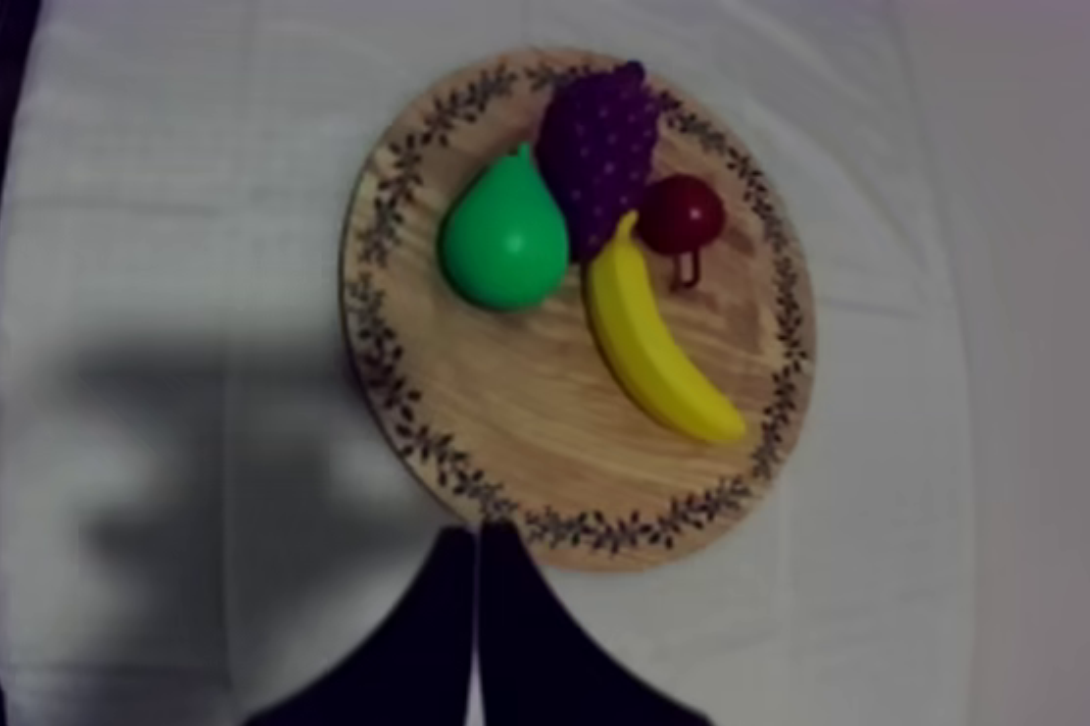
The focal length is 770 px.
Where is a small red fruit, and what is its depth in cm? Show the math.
Pixel: (685, 214)
Endpoints: (661, 253), (700, 178)
Size in the image = √((700 − 661)² + (253 − 178)²) = 85 px
True size ≈ 5.0 cm
Depth = focal length × true size / size in the image = 770 × 5.0 / 85 = 45.3 cm
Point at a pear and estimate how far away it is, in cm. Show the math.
Pixel: (504, 238)
Endpoints: (473, 181), (532, 307)
Size in the image = √((532 − 473)² + (307 − 181)²) = 139 px
True size ≈ 7.0 cm
Depth = focal length × true size / size in the image = 770 × 7.0 / 139 = 38.8 cm
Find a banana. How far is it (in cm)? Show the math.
Pixel: (651, 342)
Endpoints: (602, 250), (700, 440)
Size in the image = √((700 − 602)² + (440 − 250)²) = 214 px
True size ≈ 11.9 cm
Depth = focal length × true size / size in the image = 770 × 11.9 / 214 = 42.8 cm
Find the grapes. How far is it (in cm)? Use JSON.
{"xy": [602, 140], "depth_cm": 39.2}
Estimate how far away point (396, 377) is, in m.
0.371
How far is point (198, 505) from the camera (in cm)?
33.6
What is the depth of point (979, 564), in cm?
53.8
